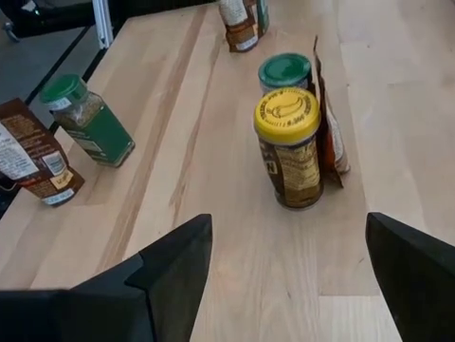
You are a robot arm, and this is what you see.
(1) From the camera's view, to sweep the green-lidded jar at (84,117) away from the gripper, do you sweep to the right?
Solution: no
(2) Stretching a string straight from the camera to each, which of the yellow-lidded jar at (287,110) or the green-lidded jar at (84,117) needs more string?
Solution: the green-lidded jar
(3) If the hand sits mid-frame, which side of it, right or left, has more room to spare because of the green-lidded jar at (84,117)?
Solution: right
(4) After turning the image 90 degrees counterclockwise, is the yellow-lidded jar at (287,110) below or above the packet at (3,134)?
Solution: above
